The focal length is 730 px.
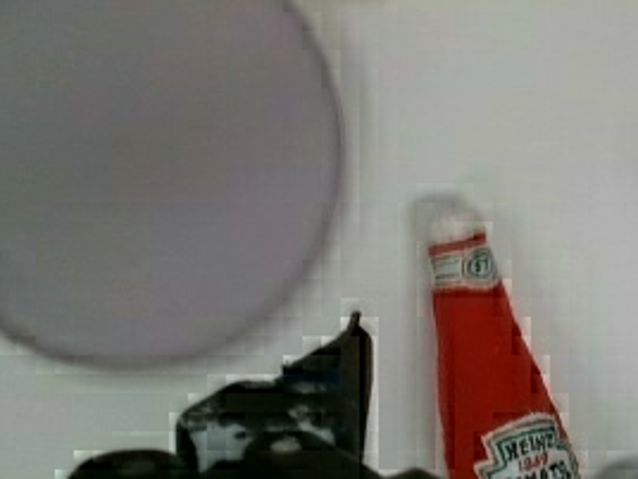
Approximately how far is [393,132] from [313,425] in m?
0.31

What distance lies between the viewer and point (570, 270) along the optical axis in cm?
39.4

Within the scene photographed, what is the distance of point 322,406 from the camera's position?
11.8 centimetres

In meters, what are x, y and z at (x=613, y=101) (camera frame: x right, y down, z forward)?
(0.161, -0.076, 0.389)

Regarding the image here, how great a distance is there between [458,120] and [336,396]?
302mm

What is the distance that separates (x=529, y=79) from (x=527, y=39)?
0.073 feet

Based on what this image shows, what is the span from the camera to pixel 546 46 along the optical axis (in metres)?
0.39

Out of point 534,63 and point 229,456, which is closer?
point 229,456

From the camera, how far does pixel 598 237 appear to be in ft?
1.29

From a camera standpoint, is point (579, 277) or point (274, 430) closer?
point (274, 430)

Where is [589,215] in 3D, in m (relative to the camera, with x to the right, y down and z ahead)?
(0.149, -0.013, 0.392)

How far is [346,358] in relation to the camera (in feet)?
0.45

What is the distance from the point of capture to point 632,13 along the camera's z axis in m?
0.39

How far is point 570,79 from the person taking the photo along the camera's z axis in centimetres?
39.1

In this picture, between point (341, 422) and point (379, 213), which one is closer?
point (341, 422)

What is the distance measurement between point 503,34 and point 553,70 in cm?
3.4

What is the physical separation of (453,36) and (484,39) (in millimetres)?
17

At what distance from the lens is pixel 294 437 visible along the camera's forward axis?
0.10 metres

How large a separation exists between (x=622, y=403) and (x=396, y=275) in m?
0.14

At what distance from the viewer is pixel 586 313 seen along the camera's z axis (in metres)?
0.39

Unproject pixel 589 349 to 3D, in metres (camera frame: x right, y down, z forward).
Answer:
(0.148, 0.061, 0.394)
